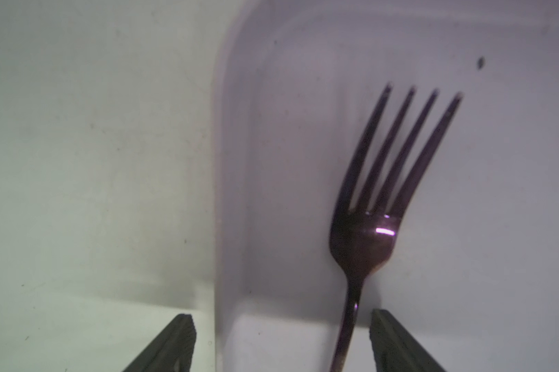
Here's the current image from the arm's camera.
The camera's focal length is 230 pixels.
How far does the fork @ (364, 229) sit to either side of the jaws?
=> Looks like 1.3 inches right.
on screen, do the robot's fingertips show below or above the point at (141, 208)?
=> In the photo, the robot's fingertips are below the point at (141, 208).
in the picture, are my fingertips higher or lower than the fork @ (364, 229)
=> The fingertips are lower in the picture.
